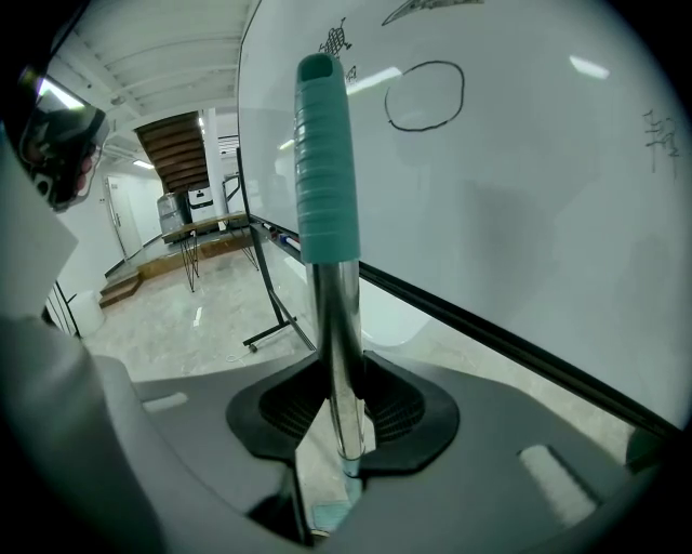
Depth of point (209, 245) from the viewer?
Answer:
Estimated at 231.0 cm.
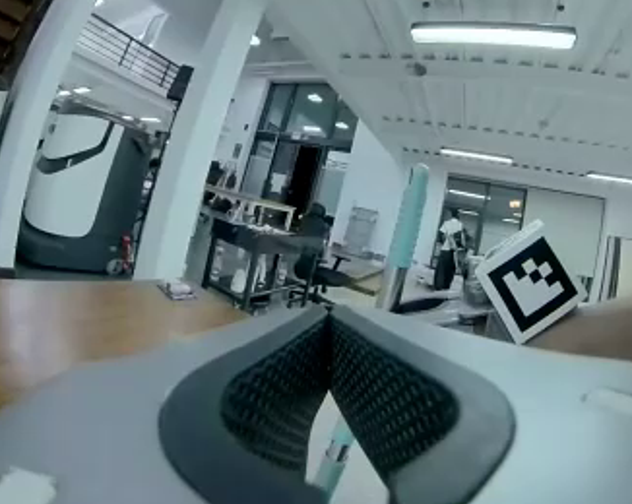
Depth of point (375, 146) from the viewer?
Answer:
Estimated at 474.5 cm.
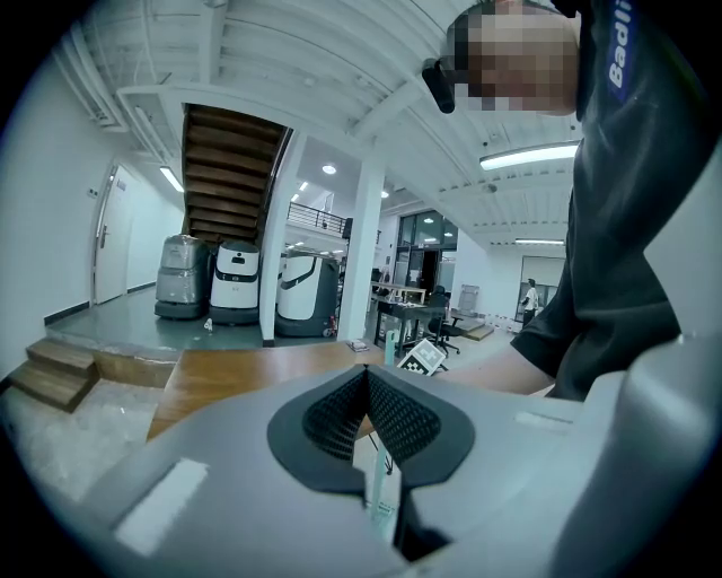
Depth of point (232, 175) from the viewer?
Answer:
Estimated at 169.4 cm.
